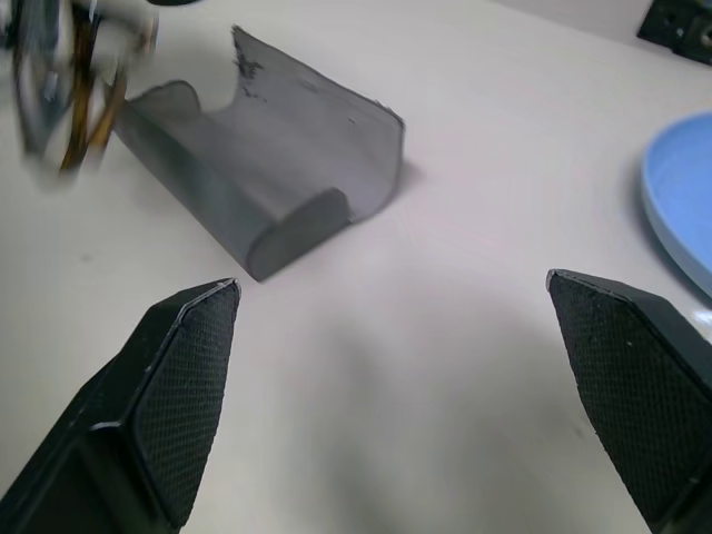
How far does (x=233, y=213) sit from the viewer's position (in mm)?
194

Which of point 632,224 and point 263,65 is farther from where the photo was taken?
point 263,65

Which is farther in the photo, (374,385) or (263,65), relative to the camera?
(263,65)

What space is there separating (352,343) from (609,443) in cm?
11.4

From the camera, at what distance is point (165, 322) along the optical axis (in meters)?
0.071

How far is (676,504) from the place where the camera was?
62 millimetres

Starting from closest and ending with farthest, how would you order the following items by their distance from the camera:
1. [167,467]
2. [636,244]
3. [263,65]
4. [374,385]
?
[167,467] → [374,385] → [636,244] → [263,65]

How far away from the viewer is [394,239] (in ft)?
0.738

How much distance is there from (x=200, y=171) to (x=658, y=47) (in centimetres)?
45.0

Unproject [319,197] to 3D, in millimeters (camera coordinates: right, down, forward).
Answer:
(-15, -31, 204)

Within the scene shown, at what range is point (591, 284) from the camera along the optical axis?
0.085m

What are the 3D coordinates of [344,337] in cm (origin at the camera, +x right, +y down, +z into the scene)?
(-0.3, 3.0, 18.3)

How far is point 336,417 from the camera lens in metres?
0.158

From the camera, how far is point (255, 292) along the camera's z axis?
202 millimetres

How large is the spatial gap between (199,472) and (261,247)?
0.124 m

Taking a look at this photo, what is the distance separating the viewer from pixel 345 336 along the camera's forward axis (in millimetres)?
184
